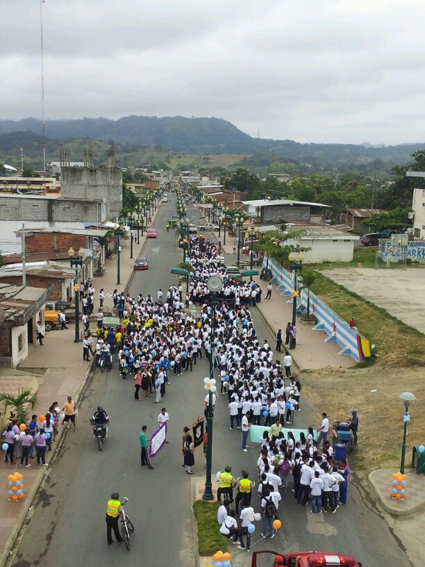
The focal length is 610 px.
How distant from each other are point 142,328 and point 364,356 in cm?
947

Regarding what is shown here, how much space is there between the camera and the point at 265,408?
18438 millimetres

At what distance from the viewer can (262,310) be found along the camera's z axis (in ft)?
117

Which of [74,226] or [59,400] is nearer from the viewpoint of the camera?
[59,400]

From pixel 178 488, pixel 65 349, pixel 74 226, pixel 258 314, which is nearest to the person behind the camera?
pixel 178 488

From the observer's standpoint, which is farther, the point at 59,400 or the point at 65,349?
the point at 65,349

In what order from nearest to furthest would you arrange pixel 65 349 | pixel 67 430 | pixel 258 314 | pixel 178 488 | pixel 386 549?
pixel 386 549 < pixel 178 488 < pixel 67 430 < pixel 65 349 < pixel 258 314

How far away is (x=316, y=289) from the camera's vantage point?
39.6 meters

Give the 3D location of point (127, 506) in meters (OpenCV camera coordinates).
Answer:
(-1.97, 5.16, 14.06)

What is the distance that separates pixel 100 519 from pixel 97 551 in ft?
3.93

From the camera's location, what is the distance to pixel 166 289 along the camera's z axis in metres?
41.5

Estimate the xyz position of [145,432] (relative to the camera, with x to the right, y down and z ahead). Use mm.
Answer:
(-1969, 4377, 17812)

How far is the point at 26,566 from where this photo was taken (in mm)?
11852

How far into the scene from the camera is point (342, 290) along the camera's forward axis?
38375 millimetres

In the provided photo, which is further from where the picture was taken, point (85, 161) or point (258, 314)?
point (85, 161)

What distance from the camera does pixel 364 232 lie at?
7125 centimetres

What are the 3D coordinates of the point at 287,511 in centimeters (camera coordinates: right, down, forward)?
(176, 532, 1412)

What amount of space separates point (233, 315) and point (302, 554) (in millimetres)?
18924

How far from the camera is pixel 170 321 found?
92.6 feet

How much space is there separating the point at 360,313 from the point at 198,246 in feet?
86.5

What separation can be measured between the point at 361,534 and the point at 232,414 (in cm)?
618

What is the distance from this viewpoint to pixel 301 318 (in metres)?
32.5

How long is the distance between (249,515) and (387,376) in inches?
487
